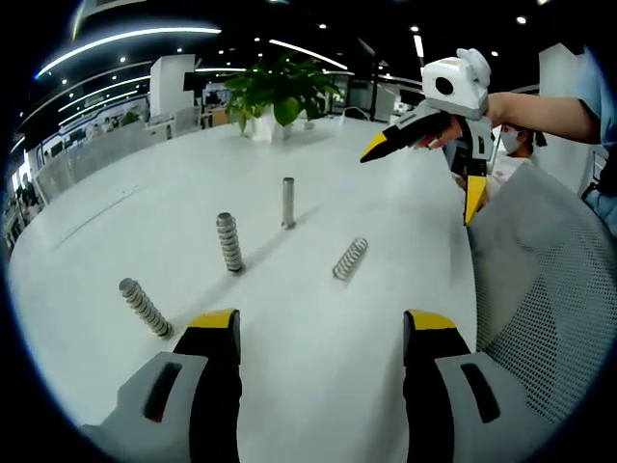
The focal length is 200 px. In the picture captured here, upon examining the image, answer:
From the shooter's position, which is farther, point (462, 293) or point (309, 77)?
point (309, 77)

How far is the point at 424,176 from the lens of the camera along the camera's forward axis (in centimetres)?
46.1

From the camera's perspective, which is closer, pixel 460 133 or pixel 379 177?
pixel 460 133

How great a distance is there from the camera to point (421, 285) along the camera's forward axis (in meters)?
0.176

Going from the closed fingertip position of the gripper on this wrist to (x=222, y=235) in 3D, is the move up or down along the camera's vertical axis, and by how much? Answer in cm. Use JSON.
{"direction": "up", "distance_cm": 5.0}

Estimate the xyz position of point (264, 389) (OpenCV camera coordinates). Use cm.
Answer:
(-3.3, 10.4, 9.6)

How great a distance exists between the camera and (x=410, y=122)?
0.219m

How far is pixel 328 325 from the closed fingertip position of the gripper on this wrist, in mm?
31

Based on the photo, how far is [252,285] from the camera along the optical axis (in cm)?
16.8

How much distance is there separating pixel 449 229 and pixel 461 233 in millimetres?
21

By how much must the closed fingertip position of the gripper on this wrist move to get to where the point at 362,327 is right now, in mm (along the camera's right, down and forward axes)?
(31, 20, 25)

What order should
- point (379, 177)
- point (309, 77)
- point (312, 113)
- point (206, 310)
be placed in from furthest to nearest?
point (312, 113)
point (309, 77)
point (379, 177)
point (206, 310)

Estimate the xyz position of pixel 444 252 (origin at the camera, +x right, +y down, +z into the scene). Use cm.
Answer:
(16.1, 3.3, 21.8)

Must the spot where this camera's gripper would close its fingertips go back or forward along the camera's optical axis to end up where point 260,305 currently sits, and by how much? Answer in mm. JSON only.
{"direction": "forward", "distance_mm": 36}

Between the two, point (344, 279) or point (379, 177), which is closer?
point (344, 279)

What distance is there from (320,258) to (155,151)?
0.836 metres

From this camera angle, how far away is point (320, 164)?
0.440 metres

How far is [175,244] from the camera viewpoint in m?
0.197

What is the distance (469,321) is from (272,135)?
0.658 meters

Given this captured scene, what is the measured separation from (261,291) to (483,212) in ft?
1.104

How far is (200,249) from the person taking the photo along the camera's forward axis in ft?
0.646

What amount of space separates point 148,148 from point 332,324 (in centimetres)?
108.9

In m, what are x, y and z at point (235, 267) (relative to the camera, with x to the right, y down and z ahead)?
(-0.074, 0.038, 0.174)

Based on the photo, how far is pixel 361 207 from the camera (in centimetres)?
29.2

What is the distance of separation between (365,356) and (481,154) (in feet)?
0.712

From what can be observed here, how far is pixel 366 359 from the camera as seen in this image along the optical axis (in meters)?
0.118

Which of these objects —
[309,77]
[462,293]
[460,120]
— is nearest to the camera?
[462,293]
